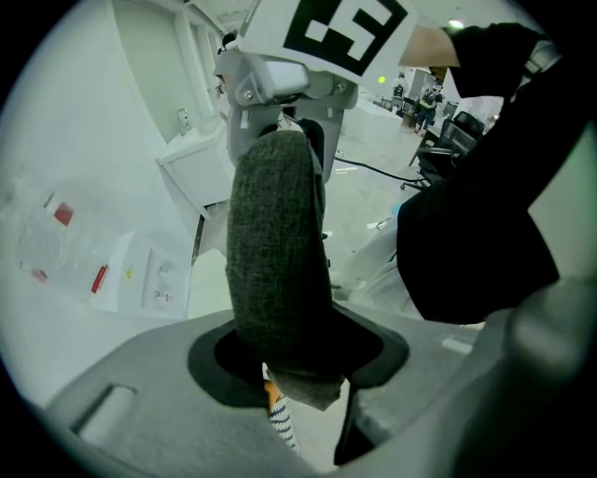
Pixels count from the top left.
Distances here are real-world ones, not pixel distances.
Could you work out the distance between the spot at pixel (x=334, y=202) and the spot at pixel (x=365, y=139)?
1738 mm

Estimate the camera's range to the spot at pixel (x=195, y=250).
1197 mm

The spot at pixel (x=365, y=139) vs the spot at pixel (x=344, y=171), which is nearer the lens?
The spot at pixel (x=344, y=171)

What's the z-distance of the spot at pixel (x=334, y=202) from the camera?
1507 mm

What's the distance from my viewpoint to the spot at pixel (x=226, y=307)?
633 mm

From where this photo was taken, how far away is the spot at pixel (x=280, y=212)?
67 mm

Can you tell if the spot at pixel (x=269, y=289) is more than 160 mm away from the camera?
No

